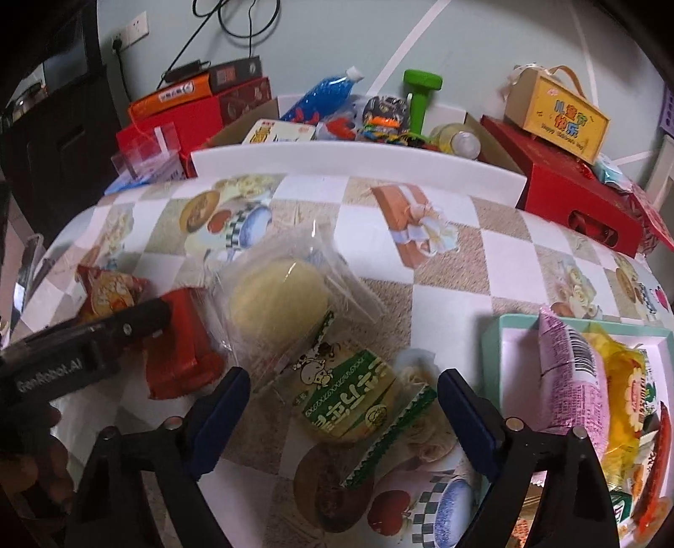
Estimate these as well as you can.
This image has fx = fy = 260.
Question: what depth is the spot at (x=204, y=347) at
Answer in centimeters.
Answer: Roughly 12.9 cm.

Question: Estimate the true distance between the spot at (x=422, y=424) and the spot at (x=258, y=127). Answer in centimeters.
Answer: I'd say 42.8 cm.

Question: Which sits closer to the camera, the spot at (x=481, y=264) or the spot at (x=152, y=131), in this frame?
Answer: The spot at (x=481, y=264) is in front.

